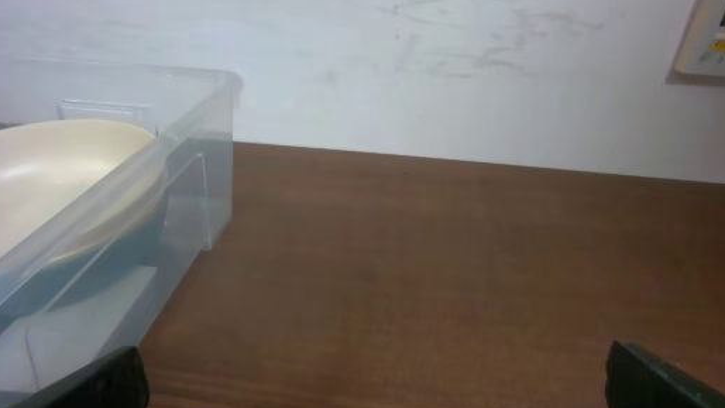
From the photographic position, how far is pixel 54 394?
2.85 inches

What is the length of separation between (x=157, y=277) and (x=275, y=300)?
0.088m

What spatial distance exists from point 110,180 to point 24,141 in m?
0.250

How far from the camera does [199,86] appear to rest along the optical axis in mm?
418

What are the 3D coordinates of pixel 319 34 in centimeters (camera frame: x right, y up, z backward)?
(-5.2, 20.5, -55.2)

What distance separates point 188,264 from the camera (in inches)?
15.00

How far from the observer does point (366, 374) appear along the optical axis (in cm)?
30.4

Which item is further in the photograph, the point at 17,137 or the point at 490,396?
the point at 17,137

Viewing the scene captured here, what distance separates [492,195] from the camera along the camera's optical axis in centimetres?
53.7

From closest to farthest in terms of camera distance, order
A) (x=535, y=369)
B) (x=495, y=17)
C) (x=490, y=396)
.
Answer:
1. (x=490, y=396)
2. (x=535, y=369)
3. (x=495, y=17)

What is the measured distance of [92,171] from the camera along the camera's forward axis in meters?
0.421

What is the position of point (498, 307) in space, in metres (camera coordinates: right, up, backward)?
(0.110, -0.083, -0.369)

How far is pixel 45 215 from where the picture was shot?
1.287 feet

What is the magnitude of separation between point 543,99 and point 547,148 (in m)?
0.069

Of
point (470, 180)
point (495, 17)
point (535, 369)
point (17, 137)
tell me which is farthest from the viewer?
point (470, 180)

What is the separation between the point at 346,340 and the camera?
32.8 centimetres

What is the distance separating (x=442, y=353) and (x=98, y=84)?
37.8 cm

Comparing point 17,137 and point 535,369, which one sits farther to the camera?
point 17,137

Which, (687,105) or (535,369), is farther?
(687,105)

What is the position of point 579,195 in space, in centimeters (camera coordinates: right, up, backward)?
(26.3, 1.0, -55.1)

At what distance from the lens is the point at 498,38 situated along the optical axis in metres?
0.534

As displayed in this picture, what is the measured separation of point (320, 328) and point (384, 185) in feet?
0.791

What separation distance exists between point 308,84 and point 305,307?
328 mm
